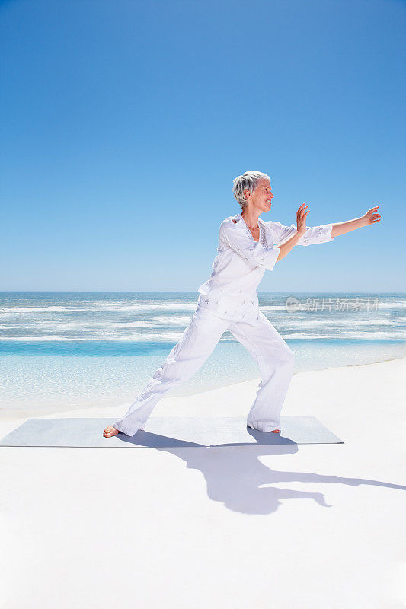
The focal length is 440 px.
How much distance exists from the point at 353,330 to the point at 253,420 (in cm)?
1088

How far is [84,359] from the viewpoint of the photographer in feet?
25.3

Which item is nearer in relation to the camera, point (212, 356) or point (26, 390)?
point (26, 390)

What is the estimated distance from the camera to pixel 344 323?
53.1ft

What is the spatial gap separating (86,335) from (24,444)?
364 inches

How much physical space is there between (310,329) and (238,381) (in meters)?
8.50

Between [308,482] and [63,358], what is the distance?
6.23 meters

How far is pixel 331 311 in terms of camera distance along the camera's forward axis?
79.0 feet

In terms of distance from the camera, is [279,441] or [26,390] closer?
[279,441]

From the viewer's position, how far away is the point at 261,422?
10.7 feet

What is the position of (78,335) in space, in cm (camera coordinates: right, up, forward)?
(-339, -84, 1197)

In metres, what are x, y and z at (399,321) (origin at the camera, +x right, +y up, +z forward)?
(7.70, -0.67, 17.17)

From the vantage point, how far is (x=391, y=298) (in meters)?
43.7

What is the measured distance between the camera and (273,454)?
9.27 feet

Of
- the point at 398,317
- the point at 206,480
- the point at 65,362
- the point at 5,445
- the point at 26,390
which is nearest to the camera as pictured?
the point at 206,480

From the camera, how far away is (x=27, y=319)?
18.4 m

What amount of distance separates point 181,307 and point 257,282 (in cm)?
2565

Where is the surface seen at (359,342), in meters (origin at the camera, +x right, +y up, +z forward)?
(3.70, -0.91, 10.38)

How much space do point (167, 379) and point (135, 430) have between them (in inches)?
17.3

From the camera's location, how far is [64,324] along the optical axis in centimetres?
1568

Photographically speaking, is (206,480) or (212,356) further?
(212,356)

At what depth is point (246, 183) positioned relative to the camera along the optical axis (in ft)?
10.0

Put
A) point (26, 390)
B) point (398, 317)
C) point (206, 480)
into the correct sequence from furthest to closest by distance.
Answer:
point (398, 317), point (26, 390), point (206, 480)
